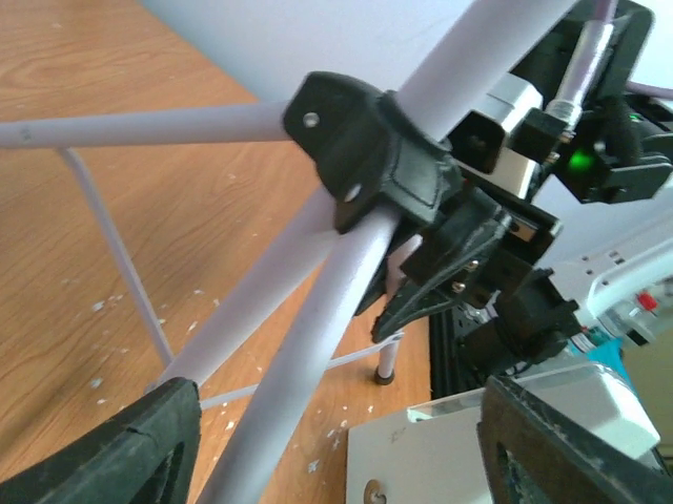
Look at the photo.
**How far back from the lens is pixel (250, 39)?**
67.0 cm.

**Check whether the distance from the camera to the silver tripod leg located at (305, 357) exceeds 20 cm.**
No.

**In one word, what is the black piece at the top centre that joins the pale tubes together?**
Bracket

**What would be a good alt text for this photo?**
Pale metal tubes joined by a black bracket stand over a wood-grain surface, with black and silver equipment on the right.

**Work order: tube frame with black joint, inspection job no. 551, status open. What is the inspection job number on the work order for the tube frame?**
Job no. 551

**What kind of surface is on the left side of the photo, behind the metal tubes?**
It is a brown wood-grain surface with small pale bits scattered on it.

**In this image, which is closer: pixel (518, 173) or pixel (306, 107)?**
Pixel (306, 107).

